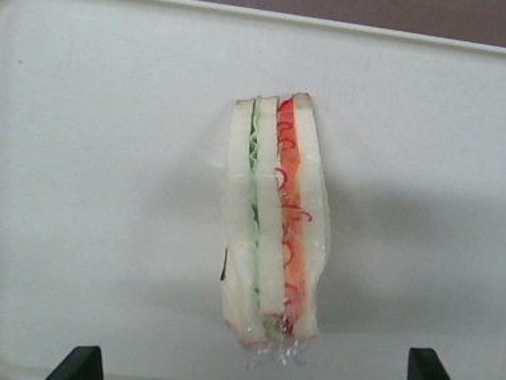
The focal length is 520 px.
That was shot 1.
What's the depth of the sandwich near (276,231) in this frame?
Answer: Around 26 centimetres
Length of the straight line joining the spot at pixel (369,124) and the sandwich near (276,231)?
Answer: Around 11 centimetres
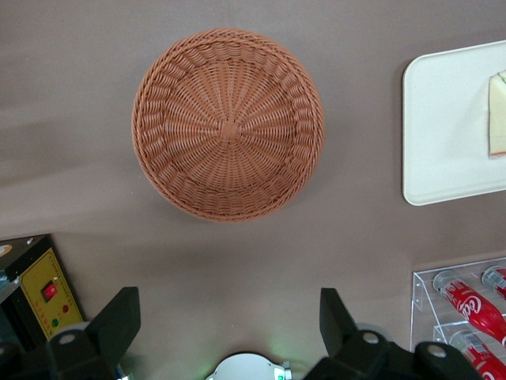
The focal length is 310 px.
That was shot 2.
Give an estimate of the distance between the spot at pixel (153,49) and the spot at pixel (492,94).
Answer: Around 57 centimetres
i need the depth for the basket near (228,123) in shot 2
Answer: Around 50 centimetres
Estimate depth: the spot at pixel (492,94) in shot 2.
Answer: Around 52 centimetres
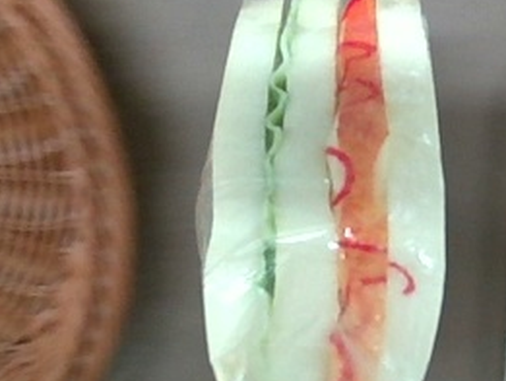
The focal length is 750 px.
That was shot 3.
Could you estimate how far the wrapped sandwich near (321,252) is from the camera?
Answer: Around 13 centimetres
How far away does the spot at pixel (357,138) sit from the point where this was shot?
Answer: Around 14 centimetres
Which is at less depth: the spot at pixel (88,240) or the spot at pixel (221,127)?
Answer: The spot at pixel (221,127)
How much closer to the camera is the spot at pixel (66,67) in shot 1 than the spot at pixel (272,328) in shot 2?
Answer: 36 centimetres
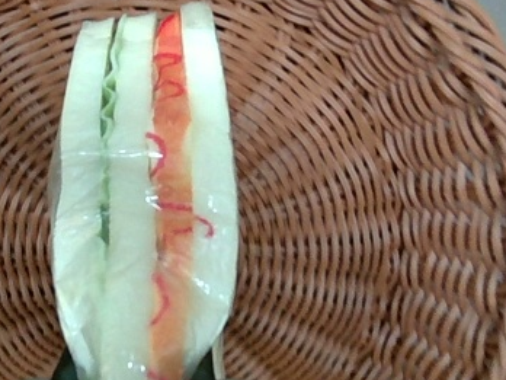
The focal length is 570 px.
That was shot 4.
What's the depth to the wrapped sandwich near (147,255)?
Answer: Around 14 centimetres
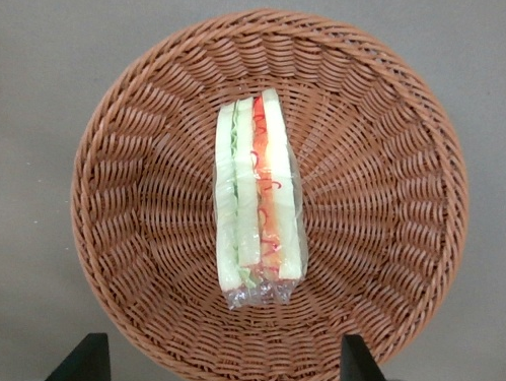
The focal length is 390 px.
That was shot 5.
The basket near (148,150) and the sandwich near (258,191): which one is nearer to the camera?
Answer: The sandwich
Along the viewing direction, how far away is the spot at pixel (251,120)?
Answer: Around 27 centimetres
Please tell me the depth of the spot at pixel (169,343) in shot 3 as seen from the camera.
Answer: Around 35 centimetres
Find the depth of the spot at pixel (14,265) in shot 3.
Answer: Around 34 centimetres
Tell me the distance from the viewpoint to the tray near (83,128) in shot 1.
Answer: Around 32 centimetres
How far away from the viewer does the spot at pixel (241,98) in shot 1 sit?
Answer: Around 32 centimetres
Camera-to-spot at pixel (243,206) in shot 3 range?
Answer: Around 14 centimetres
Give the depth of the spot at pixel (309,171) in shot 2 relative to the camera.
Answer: Around 49 centimetres
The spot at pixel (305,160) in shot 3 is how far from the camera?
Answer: Around 14 centimetres
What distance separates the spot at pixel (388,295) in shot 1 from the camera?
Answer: Around 34 centimetres
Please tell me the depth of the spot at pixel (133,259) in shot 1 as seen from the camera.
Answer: Around 34 centimetres
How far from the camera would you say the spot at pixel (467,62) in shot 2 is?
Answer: Around 50 centimetres
